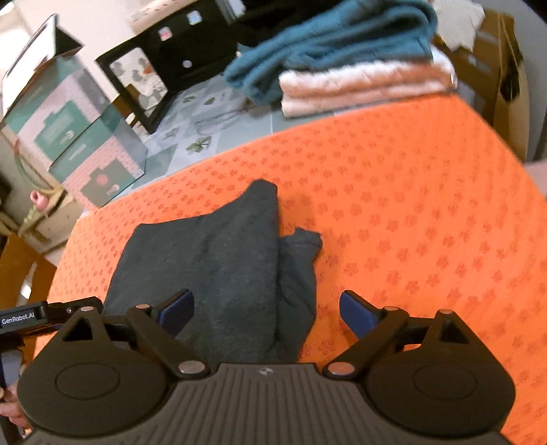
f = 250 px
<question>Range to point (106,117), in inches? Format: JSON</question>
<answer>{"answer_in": 14.6}</answer>
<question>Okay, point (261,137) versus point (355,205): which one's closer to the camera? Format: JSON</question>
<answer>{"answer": "point (355,205)"}</answer>
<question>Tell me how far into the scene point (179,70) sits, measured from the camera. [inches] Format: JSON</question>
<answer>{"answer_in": 28.0}</answer>
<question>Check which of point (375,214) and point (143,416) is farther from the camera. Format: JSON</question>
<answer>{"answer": "point (375,214)"}</answer>
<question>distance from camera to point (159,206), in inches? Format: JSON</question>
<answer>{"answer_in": 14.3}</answer>
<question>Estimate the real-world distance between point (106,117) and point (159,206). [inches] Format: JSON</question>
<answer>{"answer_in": 8.7}</answer>
